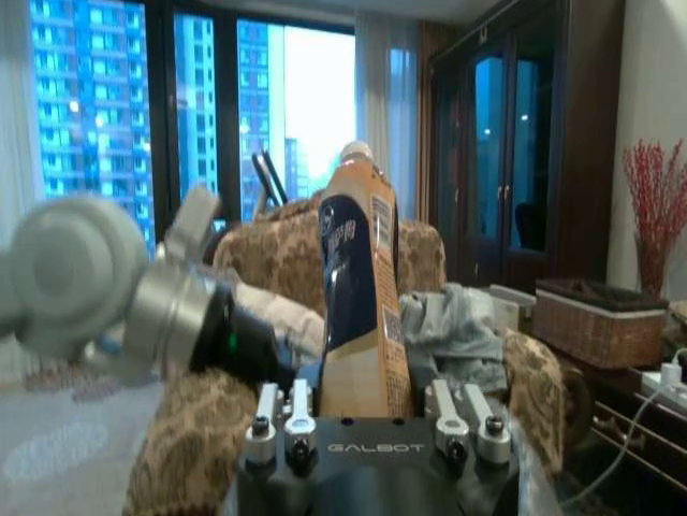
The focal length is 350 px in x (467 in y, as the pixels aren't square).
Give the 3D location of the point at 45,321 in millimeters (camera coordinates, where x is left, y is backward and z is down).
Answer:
(226, -257, 33)

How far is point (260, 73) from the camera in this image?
11.061ft

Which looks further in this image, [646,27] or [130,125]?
[130,125]

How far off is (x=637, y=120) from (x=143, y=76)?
3.717 m

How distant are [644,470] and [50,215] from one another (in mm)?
1713

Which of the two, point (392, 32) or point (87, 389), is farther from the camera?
point (392, 32)

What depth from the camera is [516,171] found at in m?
2.313

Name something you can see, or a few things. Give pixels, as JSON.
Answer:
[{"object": "orange bottle", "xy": [360, 312]}]

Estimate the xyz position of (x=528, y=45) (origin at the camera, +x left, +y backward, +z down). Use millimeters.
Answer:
(-1136, -2178, -1023)

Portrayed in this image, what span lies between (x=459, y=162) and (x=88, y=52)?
128.79 inches

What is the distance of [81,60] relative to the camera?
2.971 metres

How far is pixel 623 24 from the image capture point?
199.5 centimetres

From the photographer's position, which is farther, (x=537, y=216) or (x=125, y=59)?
(x=125, y=59)

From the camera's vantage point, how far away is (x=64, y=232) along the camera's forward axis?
259 millimetres

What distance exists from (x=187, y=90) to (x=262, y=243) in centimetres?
254.8

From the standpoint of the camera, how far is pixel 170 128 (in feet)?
10.600

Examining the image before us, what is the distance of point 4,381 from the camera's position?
234.3cm

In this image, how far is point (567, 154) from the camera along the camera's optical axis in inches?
78.31
